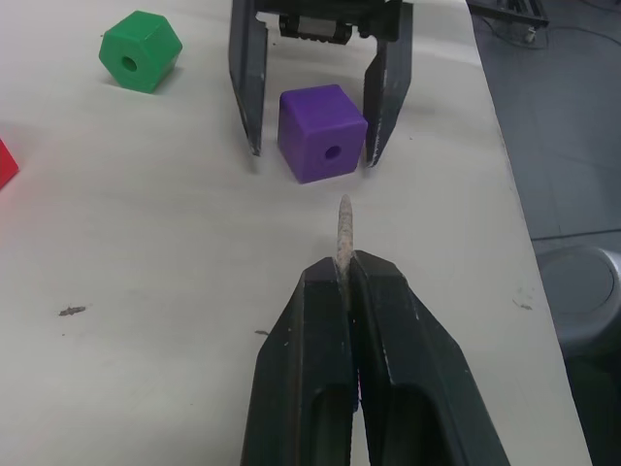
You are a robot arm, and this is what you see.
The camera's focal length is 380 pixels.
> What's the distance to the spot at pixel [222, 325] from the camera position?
0.125 metres
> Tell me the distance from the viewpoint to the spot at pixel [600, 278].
0.296 metres
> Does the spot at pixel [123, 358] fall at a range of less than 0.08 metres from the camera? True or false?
false
